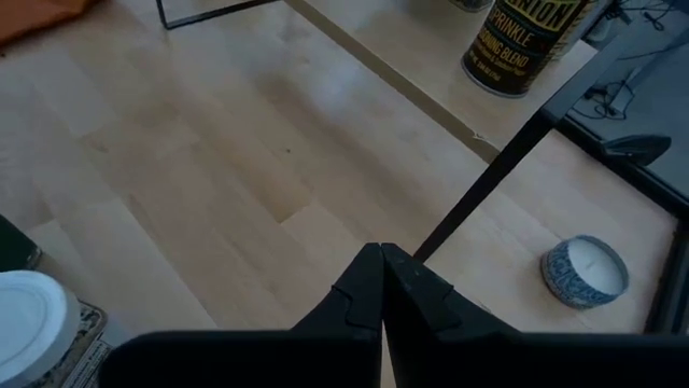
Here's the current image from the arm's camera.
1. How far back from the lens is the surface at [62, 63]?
0.348 metres
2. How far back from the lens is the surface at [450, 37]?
0.254 metres
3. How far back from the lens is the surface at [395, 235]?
0.324 metres
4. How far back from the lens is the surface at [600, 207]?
0.409 metres
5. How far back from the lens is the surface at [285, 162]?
0.342 metres
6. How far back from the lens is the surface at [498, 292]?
0.314 metres
